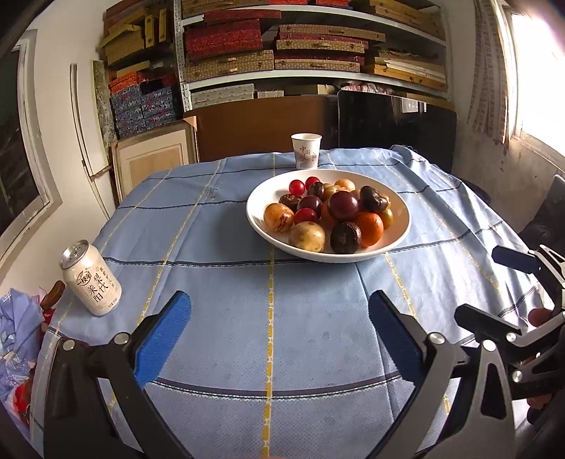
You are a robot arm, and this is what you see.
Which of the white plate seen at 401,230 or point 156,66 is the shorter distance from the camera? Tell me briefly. Looks like the white plate seen at 401,230.
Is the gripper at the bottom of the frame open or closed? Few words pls Open, fingers apart
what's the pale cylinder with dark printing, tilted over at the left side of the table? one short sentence It's a drink can.
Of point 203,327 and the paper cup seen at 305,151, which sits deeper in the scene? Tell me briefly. Farther: the paper cup seen at 305,151
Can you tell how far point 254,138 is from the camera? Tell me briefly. Depth: 122 cm.
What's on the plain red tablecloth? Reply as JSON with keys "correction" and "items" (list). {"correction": "the tablecloth is blue with stripes, not plain red", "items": ["bowl of round fruit-like items", "cup", "can"]}
